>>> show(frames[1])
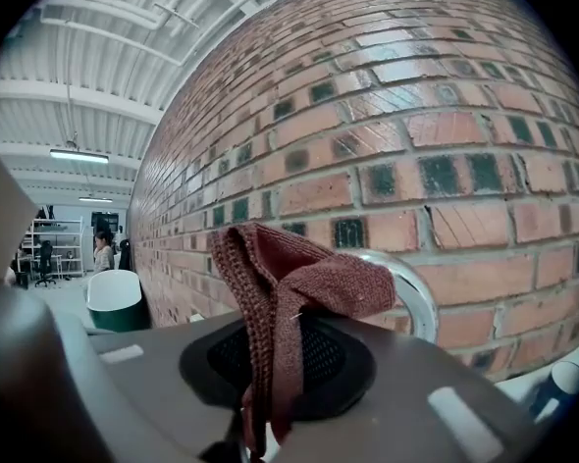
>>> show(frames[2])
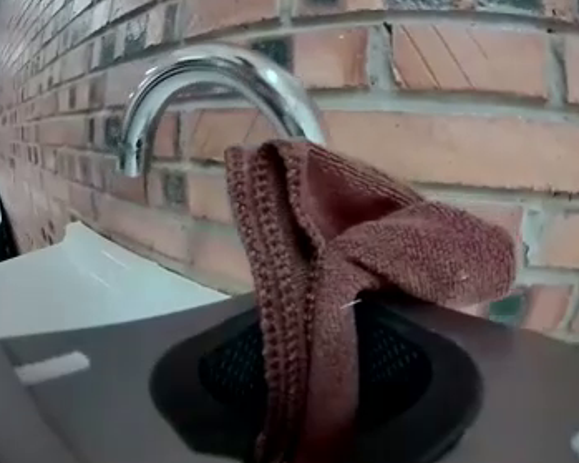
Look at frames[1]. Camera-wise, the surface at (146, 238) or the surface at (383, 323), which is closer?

The surface at (383, 323).

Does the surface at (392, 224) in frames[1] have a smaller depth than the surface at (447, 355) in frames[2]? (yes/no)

No.

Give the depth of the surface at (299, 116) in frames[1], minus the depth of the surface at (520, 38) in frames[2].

128 mm.

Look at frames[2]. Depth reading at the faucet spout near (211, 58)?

97 mm.

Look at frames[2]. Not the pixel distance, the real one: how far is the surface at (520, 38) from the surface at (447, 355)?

188 mm.

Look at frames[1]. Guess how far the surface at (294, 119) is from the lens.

220 mm.

